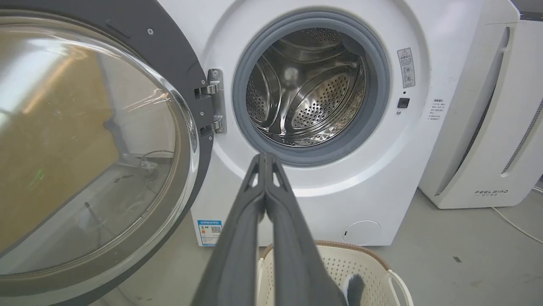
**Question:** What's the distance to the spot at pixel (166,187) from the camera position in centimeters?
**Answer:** about 35.2 cm

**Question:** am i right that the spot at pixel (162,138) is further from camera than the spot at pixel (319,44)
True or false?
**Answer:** false

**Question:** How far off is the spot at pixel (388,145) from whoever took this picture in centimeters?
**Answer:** about 49.6 cm

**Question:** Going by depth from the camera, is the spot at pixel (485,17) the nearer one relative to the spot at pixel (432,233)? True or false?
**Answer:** true

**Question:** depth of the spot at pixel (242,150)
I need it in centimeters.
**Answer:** about 50.3 cm

